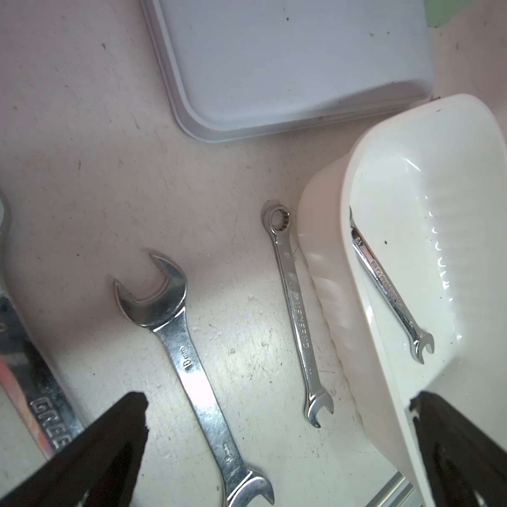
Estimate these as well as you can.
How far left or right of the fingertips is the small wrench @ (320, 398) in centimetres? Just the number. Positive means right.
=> 2.9
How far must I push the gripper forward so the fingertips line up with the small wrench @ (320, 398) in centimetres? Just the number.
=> 7.4
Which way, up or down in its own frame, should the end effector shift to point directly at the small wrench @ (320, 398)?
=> down
